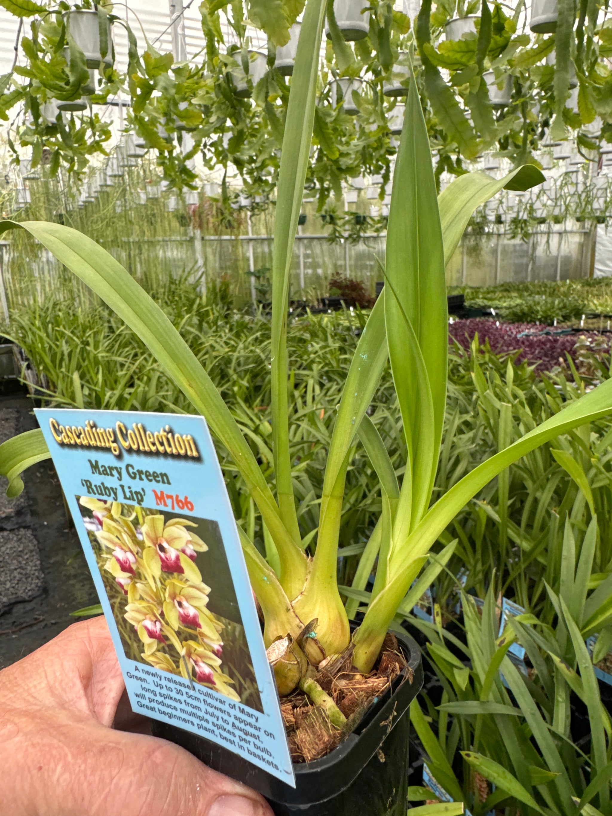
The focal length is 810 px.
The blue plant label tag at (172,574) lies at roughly 27 centimetres from the camera.
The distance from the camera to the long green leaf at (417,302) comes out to 32 centimetres.
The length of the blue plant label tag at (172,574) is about 14 centimetres.
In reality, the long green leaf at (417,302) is 2 centimetres wide.
